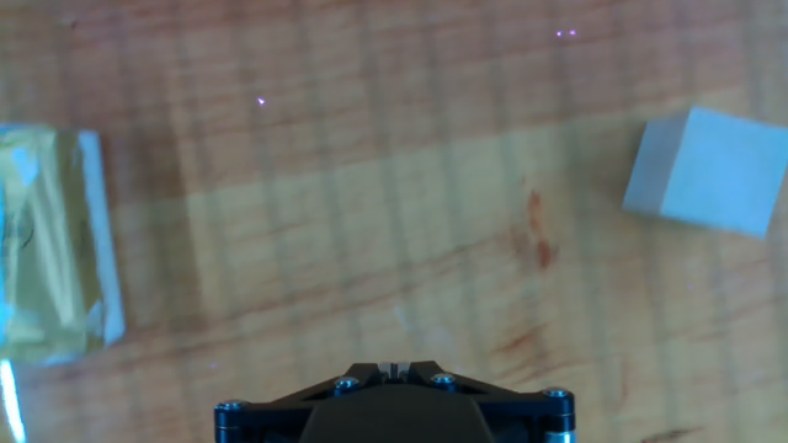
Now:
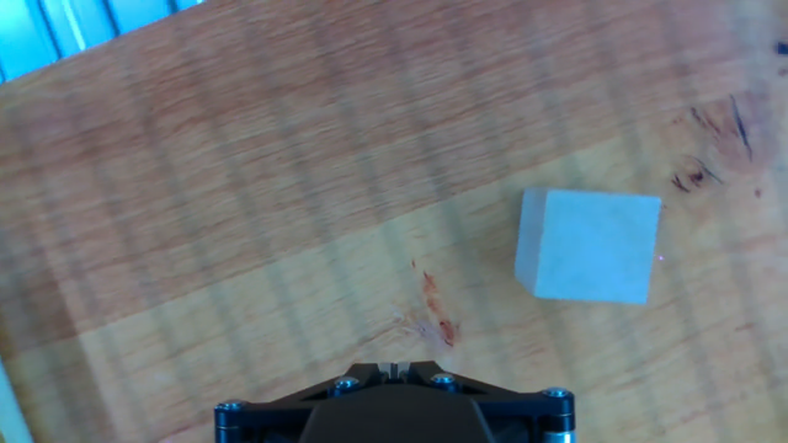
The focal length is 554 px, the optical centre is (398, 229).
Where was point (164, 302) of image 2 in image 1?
[276, 177]
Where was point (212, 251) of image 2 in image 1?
[332, 135]
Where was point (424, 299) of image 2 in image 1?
[526, 217]
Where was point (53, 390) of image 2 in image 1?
[150, 246]
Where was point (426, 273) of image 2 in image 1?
[534, 192]
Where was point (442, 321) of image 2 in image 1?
[541, 243]
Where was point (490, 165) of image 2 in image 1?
[618, 94]
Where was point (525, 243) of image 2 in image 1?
[645, 170]
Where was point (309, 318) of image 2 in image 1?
[413, 216]
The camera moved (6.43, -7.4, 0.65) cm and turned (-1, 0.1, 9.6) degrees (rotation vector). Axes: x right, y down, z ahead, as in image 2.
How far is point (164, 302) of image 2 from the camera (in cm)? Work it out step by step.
In image 1: (276, 177)
Lens distortion: small
Corrected for the turn = (276, 177) rotated by (1, -0.1, -9.6) degrees = (267, 188)
Parallax in y = 188 − 302 = -114 px
Pixels from centre = 188 − 229 = -41 px
Depth = (focal length × move down − pixels from centre × move ahead) / parallax = (554 × (-7.4) − (-41) × 0.65) / (-114) = (-4099.6 − (-26.65)) / (-114) = -4072.95 / (-114) = 35.7 cm
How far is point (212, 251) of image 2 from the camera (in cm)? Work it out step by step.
In image 1: (332, 135)
Lens distortion: small
Corrected for the turn = (332, 135) rotated by (1, -0.1, -9.6) degrees = (315, 138)
Parallax in y = 138 − 251 = -113 px
Pixels from centre = 138 − 229 = -91 px
Depth = (focal length × move down − pixels from centre × move ahead) / parallax = (554 × (-7.4) − (-91) × 0.65) / (-113) = (-4099.6 − (-59.15)) / (-113) = -4040.45 / (-113) = 35.8 cm
